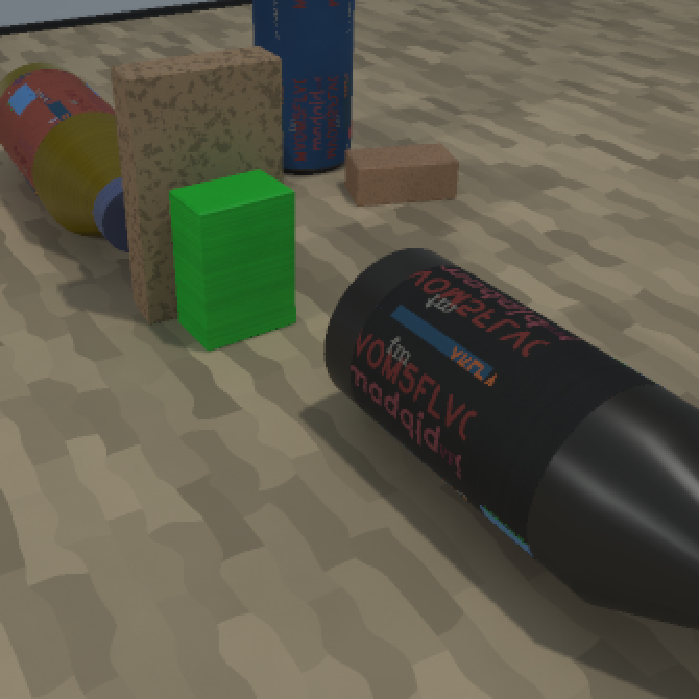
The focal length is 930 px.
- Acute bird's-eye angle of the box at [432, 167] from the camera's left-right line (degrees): 13°
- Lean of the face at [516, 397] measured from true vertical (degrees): 51°
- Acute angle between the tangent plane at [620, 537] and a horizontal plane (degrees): 70°
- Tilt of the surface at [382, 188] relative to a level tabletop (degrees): 90°
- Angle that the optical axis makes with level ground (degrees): 33°
